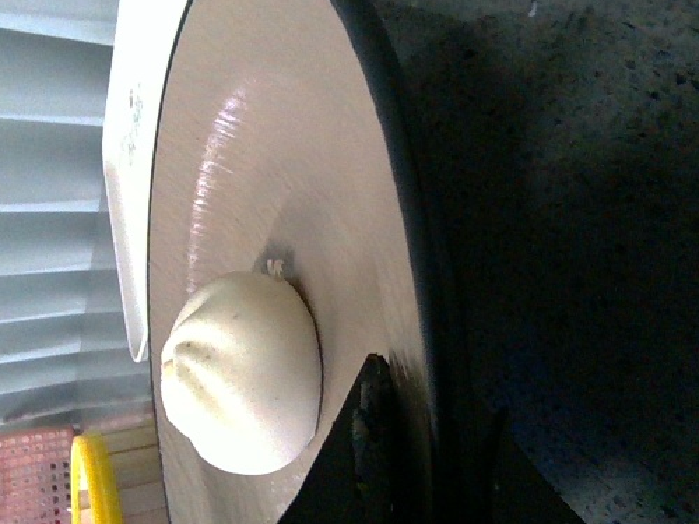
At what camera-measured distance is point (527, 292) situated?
4.97 inches

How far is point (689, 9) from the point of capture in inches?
3.66

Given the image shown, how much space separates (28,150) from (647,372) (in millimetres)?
754

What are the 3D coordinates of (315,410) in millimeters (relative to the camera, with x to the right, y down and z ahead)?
(-9, 40, 150)

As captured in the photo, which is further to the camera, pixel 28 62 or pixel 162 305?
pixel 28 62

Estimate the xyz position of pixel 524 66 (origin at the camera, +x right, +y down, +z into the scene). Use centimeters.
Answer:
(3.9, -4.4, 12.3)

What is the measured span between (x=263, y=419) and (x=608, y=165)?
3.86 inches

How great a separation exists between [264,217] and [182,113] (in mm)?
57

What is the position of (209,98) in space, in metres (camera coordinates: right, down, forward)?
(-0.047, -0.055, 0.186)

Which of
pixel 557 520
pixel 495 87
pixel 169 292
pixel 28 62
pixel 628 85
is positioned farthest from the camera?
pixel 28 62

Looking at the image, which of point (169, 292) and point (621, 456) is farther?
point (169, 292)

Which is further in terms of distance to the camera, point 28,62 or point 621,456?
point 28,62

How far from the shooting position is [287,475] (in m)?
0.168

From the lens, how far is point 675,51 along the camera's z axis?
95mm

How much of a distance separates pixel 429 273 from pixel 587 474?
7.7cm

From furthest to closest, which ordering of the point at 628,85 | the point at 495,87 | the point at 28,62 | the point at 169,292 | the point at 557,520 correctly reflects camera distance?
the point at 28,62 > the point at 169,292 > the point at 495,87 > the point at 628,85 > the point at 557,520

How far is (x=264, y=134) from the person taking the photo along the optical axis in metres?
0.168

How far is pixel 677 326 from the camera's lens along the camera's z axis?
9.8 cm

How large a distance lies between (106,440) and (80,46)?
1.434ft

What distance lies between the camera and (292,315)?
5.98 inches

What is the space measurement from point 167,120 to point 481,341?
0.479 feet

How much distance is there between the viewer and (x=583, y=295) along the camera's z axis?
11.4 cm

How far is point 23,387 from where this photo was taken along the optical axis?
1125 mm
